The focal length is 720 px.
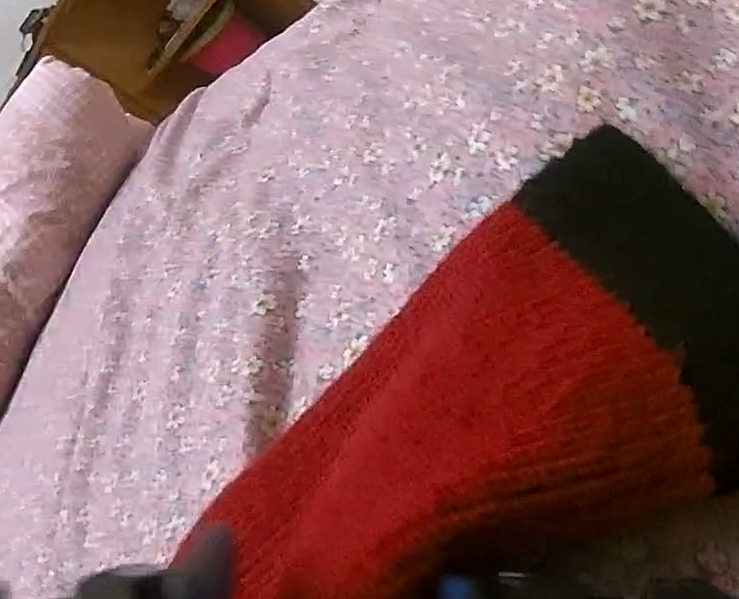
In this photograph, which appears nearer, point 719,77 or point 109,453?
point 719,77

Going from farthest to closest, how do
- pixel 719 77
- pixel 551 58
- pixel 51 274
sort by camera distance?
pixel 51 274
pixel 551 58
pixel 719 77

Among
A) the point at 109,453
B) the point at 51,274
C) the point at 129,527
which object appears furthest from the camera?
the point at 51,274

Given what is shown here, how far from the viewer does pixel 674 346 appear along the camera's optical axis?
109 millimetres

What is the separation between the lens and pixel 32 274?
0.739 m

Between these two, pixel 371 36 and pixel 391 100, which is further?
pixel 371 36

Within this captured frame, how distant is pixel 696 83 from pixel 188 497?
0.215 metres

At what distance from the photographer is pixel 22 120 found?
79.8cm

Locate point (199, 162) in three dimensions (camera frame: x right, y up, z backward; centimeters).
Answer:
(-11.0, 9.1, -46.6)

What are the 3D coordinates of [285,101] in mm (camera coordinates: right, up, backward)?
(-46, 112, -399)

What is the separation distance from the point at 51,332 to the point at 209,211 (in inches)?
14.14

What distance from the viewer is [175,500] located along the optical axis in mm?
261

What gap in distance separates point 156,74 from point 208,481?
81.41 inches

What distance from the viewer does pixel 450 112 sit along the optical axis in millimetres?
251

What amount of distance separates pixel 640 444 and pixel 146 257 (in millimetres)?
415

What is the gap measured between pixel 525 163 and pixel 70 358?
0.459 metres

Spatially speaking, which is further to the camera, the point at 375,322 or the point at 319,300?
the point at 319,300

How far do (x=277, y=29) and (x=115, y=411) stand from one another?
1.950m

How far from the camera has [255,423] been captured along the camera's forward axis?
0.791ft

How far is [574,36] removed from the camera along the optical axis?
21.8 centimetres

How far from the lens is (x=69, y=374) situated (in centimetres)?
53.1

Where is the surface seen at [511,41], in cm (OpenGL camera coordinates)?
(5.1, 9.2, -24.4)

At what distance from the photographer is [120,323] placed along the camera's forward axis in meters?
0.435
